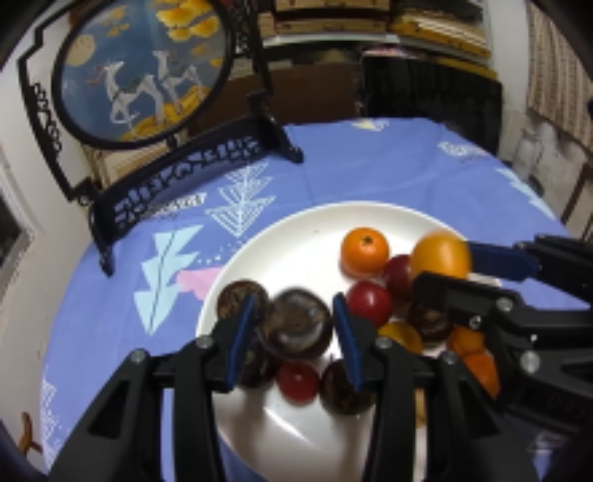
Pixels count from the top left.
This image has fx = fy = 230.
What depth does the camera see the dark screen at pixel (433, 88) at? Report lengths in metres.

Its depth is about 0.777 metres.

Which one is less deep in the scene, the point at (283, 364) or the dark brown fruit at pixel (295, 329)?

That would be the dark brown fruit at pixel (295, 329).

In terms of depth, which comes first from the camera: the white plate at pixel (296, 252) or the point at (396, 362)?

The point at (396, 362).

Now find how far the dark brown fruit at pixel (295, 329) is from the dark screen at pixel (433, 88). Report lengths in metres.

Close to 1.268 metres.

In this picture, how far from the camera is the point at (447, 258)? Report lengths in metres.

Estimated at 0.092 metres.

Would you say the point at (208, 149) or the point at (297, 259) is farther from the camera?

The point at (208, 149) is deeper.

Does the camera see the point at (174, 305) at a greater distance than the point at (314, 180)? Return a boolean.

false

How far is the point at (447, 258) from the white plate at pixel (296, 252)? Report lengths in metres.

0.147 metres

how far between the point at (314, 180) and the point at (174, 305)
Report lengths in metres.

0.260 metres or so.

